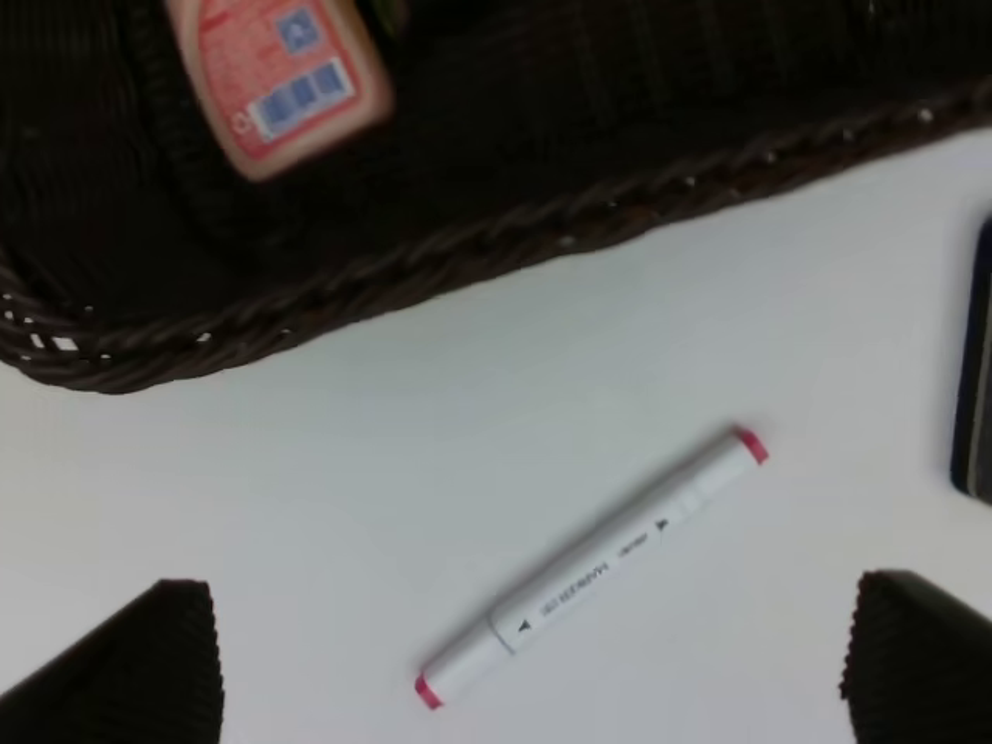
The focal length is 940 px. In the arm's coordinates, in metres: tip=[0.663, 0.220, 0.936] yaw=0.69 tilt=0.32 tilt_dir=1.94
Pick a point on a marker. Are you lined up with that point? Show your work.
Marker: at (628, 535)
Where the gripper would land: (453, 409)
Gap right in the picture ≈ 0.059 m
Gap up in the picture ≈ -0.045 m
Picture right, in the arm's axes = (cos(yaw), sin(yaw)) = (cos(0.69), sin(0.69)) = (0.771, 0.637)
Picture up, in the arm's axes = (-sin(yaw), cos(yaw)) = (-0.637, 0.771)
Move = gap right * picture right + gap up * picture up = 0.059 * (0.771, 0.637) + (-0.045) * (-0.637, 0.771) = (0.074, 0.003) m
Goal = tip + move = (0.663, 0.220) + (0.074, 0.003) = (0.737, 0.223) m
Distance to move = sqrt(0.074^2 + 0.003^2) = 0.074 m
Lined up (within 0.02 m)? 0.074 >= 0.02, so no
